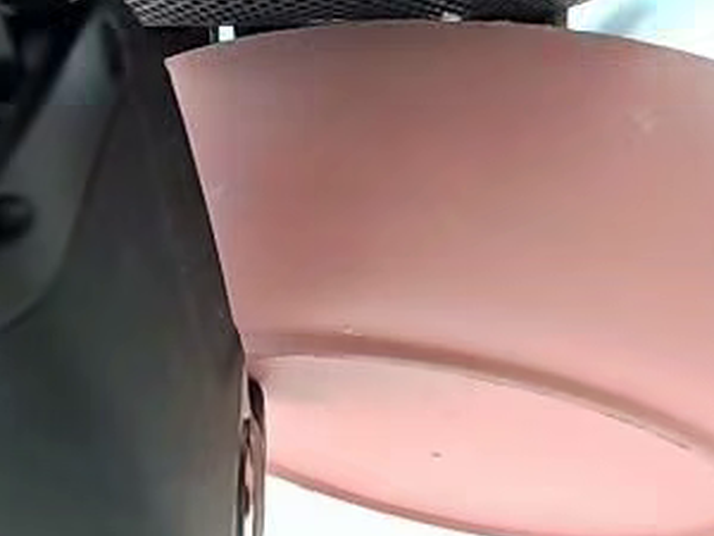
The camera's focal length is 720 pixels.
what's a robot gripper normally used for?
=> grasping and moving objects
Which one's nearer, the surface at (x=386, y=258) or the surface at (x=567, y=453)?
=> The surface at (x=386, y=258).
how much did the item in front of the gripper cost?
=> can't tell from the photo
Let me know the depth of the pink cup seen at (x=600, y=291). Round it.
=> Approx. 3 inches.
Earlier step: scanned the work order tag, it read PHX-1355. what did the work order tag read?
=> The work order tag read PHX-1355.
What's the camera depth reading for the surface at (x=581, y=125)? Round it.
=> Approx. 3 inches.
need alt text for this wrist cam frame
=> Close-up of a smooth pink, round-based container next to a dark gripper part.
